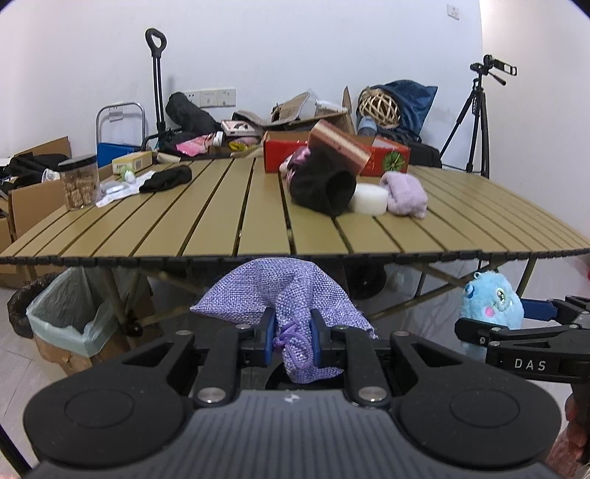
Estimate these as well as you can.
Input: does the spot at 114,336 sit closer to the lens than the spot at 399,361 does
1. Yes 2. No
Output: 2.
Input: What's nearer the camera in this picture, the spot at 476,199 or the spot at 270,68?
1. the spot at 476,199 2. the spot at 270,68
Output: 1.
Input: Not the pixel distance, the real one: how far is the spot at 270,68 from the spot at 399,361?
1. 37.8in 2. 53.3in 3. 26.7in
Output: 2.
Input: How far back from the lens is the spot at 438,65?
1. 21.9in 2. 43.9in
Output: 2.
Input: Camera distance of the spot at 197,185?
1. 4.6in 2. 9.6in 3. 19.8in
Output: 3.
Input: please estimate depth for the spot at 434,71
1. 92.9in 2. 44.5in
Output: 2.
